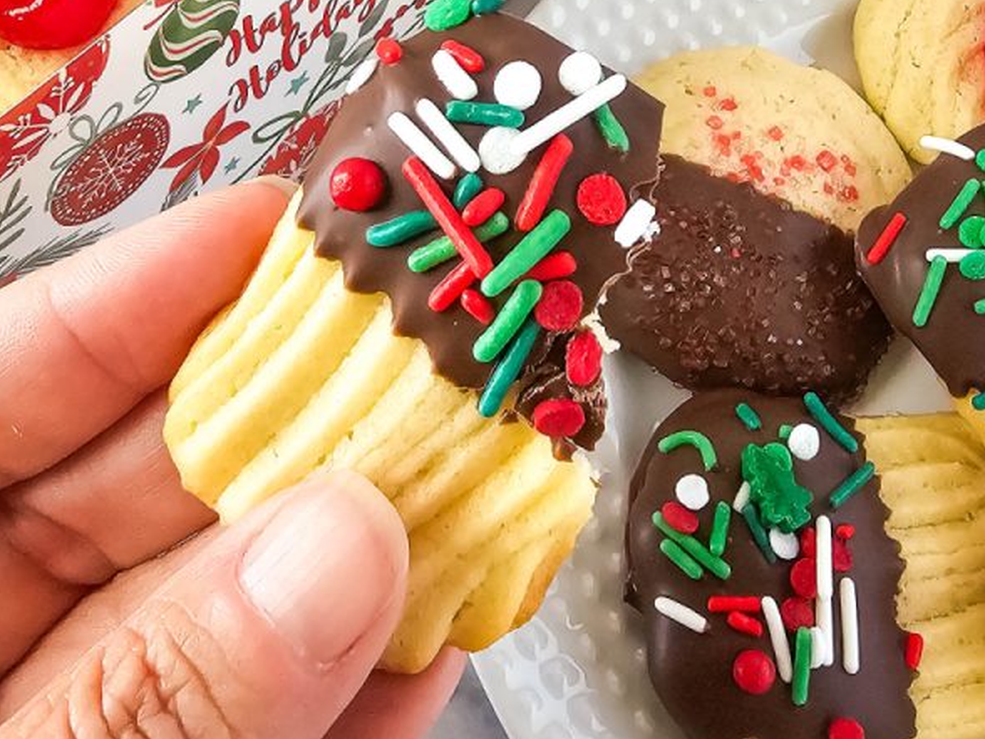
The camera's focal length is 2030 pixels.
Measured end to end, the cookie @ column 436, row 312 is approximately 6.3 cm.
Of the cookie @ column 436, row 312 and the chocolate-dipped cookie @ column 818, row 590, the one with the larger depth is the chocolate-dipped cookie.
